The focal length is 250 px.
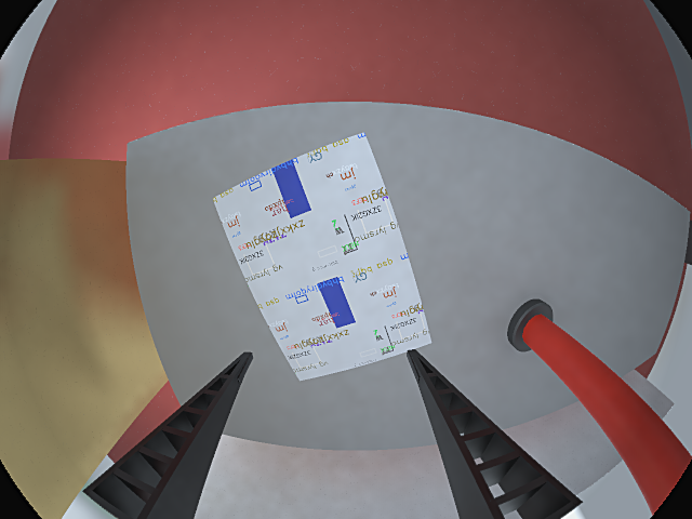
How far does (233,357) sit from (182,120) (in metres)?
1.09

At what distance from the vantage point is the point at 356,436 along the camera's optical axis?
0.39m

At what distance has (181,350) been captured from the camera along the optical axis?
351 millimetres

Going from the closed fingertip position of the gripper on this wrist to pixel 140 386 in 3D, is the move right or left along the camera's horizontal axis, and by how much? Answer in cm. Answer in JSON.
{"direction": "left", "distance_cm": 52.5}

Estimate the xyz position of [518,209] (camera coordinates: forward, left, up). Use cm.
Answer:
(28.3, -23.9, 7.0)

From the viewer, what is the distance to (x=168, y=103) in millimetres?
809

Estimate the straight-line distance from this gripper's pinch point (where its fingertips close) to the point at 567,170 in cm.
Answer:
42.7

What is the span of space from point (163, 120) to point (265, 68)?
551 mm

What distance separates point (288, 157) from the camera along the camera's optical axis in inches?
10.86

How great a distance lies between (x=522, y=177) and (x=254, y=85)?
40.16 inches

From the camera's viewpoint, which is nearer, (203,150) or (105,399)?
(203,150)

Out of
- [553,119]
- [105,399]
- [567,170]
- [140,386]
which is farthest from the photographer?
[553,119]

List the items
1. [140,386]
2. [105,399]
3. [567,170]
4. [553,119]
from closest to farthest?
[567,170] < [105,399] < [140,386] < [553,119]

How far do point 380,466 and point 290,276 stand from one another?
0.53 meters

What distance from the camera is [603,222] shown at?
278mm

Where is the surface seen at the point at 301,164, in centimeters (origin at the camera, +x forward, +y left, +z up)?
(27.8, 5.3, 11.2)

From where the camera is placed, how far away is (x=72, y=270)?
10.79 inches

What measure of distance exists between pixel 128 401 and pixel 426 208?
76.1 centimetres

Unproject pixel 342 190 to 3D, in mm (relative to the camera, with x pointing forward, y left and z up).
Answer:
(285, 4, 81)

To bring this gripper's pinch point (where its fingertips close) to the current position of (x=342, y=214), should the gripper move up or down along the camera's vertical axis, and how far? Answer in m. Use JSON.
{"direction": "up", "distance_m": 0.112}

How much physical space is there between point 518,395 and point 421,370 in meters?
0.45

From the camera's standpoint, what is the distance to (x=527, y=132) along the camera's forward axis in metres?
0.26

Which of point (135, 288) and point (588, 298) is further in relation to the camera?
point (135, 288)

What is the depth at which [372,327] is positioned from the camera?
32.7 centimetres

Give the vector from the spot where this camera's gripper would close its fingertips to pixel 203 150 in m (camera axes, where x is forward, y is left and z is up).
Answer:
(0.130, 0.179, 0.204)

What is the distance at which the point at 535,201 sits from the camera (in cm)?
27.9

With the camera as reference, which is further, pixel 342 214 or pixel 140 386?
pixel 140 386
